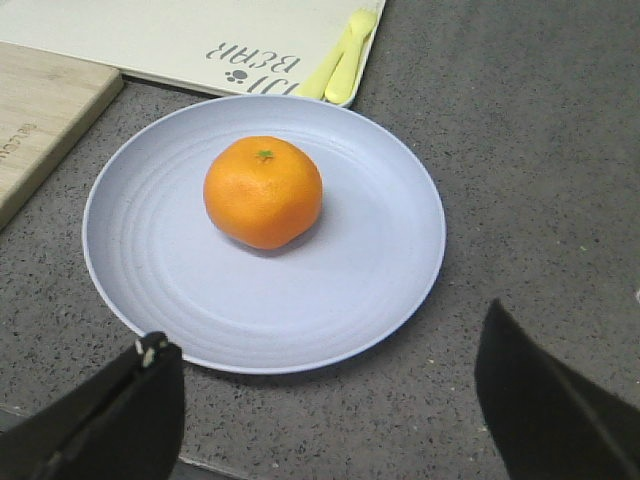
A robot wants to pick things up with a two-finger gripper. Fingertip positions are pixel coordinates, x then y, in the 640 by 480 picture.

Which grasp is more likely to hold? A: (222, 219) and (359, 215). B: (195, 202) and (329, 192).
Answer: B

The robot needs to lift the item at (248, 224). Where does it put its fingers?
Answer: [[193, 200], [333, 199]]

